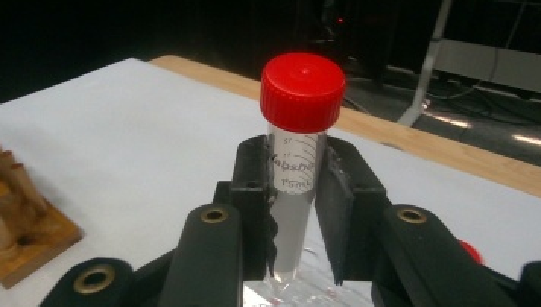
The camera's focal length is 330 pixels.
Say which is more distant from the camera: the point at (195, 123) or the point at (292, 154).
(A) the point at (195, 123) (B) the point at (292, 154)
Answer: (A)
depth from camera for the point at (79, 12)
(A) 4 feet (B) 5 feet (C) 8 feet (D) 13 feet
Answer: (A)
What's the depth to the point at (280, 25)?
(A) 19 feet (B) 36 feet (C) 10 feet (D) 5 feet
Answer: (D)
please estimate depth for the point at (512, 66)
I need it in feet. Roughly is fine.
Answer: 5 feet.
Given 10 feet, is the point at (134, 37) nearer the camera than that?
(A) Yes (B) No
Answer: (A)
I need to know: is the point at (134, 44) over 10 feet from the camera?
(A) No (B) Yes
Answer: (A)
